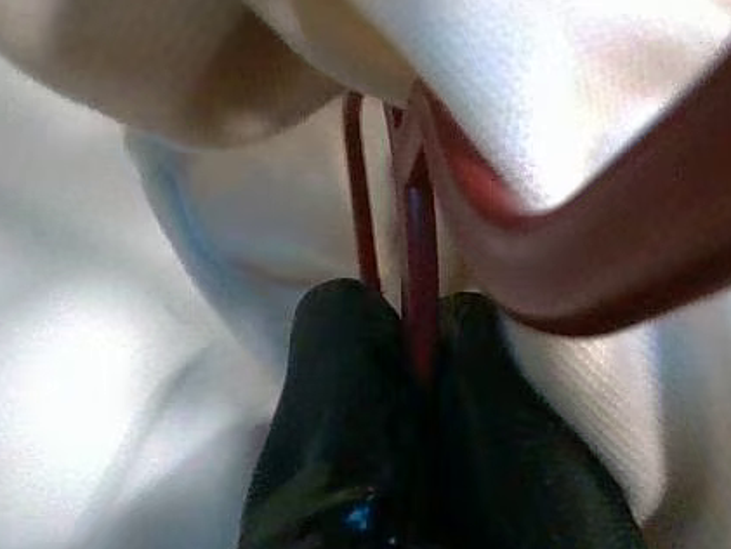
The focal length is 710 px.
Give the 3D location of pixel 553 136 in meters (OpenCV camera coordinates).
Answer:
(0.016, -0.012, 0.061)

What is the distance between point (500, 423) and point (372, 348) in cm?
1.5

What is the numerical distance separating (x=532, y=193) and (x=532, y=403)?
0.066ft

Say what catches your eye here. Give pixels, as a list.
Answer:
- hanger (698,178)

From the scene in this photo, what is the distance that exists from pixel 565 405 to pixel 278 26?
0.05m

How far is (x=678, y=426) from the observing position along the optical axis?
0.07 m

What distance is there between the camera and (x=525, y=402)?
66 millimetres

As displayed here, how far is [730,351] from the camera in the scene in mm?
68

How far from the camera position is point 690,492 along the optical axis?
6.9 centimetres

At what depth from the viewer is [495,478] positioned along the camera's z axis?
62 mm

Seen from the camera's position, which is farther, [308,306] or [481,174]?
[308,306]

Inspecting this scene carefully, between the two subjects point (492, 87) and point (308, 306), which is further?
point (308, 306)

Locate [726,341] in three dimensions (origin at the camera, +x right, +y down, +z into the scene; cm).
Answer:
(3.5, 0.6, 6.8)

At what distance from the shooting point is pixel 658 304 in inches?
2.42

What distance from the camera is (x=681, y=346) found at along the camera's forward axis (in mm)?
67

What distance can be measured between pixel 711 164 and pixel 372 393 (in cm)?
3.5

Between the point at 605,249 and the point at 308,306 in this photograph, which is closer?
the point at 605,249

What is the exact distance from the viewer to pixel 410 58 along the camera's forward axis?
6.5 cm
